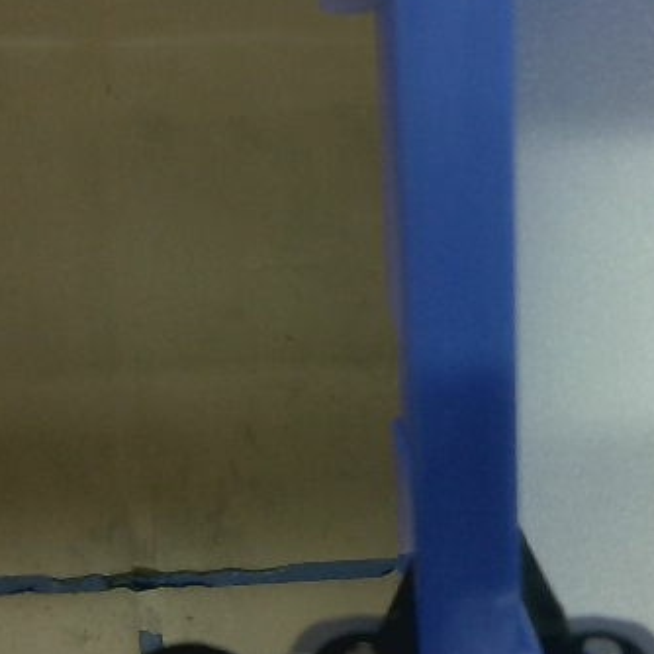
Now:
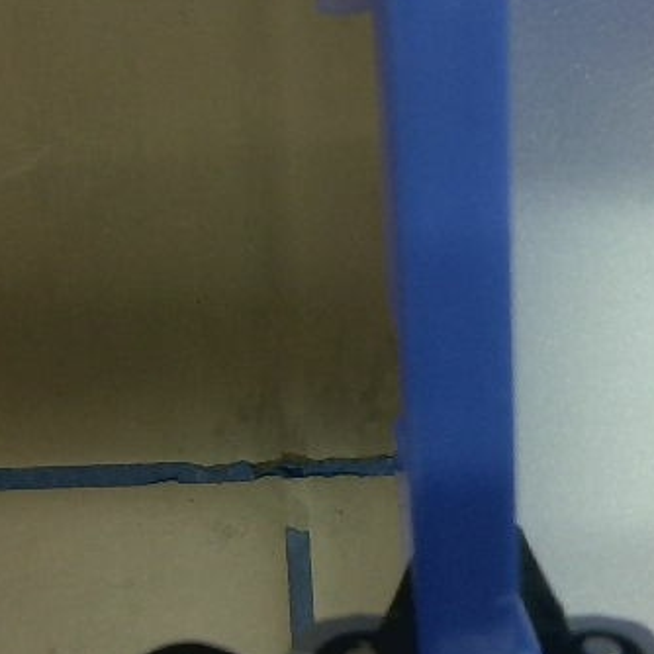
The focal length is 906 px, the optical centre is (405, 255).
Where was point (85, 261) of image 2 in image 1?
out of view
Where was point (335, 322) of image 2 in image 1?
[180, 452]
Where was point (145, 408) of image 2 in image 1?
[0, 528]
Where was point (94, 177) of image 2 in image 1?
out of view
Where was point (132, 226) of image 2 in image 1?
out of view
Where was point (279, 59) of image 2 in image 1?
[116, 217]
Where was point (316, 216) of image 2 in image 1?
[158, 358]
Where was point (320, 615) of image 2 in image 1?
out of view
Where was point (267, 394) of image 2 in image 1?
[116, 515]
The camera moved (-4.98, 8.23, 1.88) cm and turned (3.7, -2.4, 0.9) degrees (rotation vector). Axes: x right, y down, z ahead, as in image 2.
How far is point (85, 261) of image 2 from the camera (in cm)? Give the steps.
In image 1: out of view, so can't triangulate
Estimated depth: about 34.9 cm
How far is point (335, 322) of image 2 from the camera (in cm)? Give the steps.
In image 1: (180, 452)
Lens distortion: small
Without the rotation = (180, 452) rotated by (-3.7, 2.4, -0.9) degrees = (220, 515)
Shift in y = 515 - 322 = 193 px
Pixels from centre = 515 - 255 = 260 px
Depth = (focal length * move down - pixels from centre * move ahead) / shift = (906 * 8.23 - 260 * 1.88) / 193 = (7456.38 - 488.8) / 193 = 6967.58 / 193 = 36.1 cm
